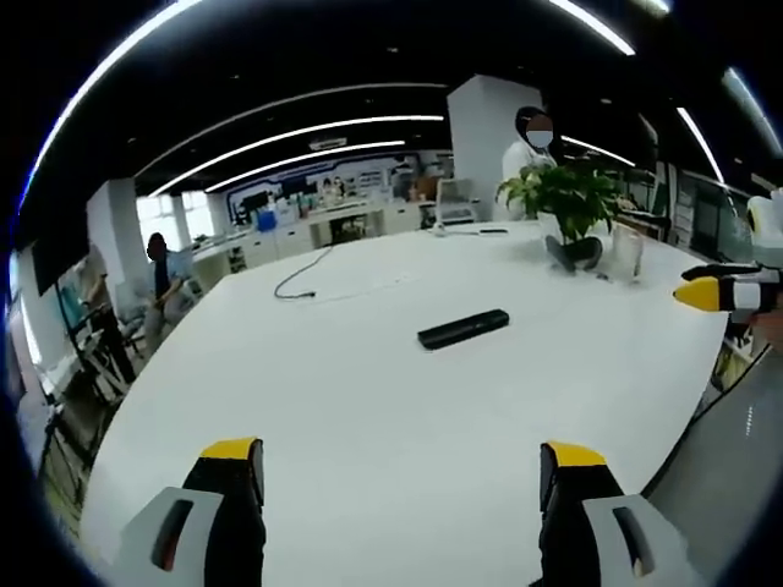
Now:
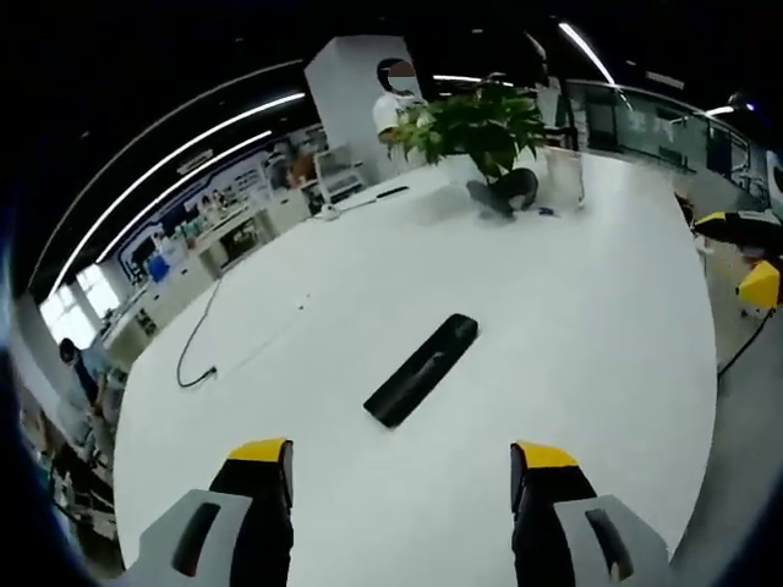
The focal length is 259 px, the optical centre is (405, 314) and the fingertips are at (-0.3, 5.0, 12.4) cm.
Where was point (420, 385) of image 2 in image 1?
[459, 335]
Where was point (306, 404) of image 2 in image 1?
[377, 327]
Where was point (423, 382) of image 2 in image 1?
[462, 334]
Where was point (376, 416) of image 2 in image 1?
[423, 341]
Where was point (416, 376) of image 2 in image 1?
[460, 330]
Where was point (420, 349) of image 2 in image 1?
[468, 318]
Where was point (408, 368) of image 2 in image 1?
[456, 324]
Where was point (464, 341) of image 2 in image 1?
[496, 324]
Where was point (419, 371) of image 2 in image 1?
[462, 328]
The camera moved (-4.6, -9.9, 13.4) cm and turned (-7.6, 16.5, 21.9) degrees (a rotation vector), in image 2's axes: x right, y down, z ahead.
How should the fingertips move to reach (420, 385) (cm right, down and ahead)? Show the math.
In image 1: (459, 335)
Lens distortion: small
Without the rotation = (459, 335) rotated by (7.6, -16.5, -21.9) degrees = (383, 294)
Parallax in y = 294 − 385 = -91 px
Pixels from centre = 294 − 314 = -20 px
Depth = (focal length × move down − pixels from centre × move ahead) ÷ parallax = (259 × (-9.9) − (-20) × 13.4) ÷ (-91) = (-2564.1 − (-268)) ÷ (-91) = -2296.1 ÷ (-91) = 25.2 cm
Right of the camera ≈ 1.5 cm
Down from the camera ≈ 7.2 cm
From the fingertips = (right, down, depth) − fingertips = (1.5, 7.2, 25.2) − (-0.3, 5.0, 12.4) = (1.8, 2.2, 12.8) cm
If I closed now, would that point be between the fingertips? no
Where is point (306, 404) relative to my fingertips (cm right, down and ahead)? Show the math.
In image 1: (377, 327)
Lens distortion: too large to triangulate
Estimated depth ≈ 27.5 cm
Right of the camera ≈ -11.6 cm
Down from the camera ≈ 10.5 cm
From the fingertips = (right, down, depth) − fingertips = (-11.6, 10.5, 27.5) − (-0.3, 5.0, 12.4) = (-11.3, 5.5, 15.1) cm
If I closed now, would that point be between the fingertips? no
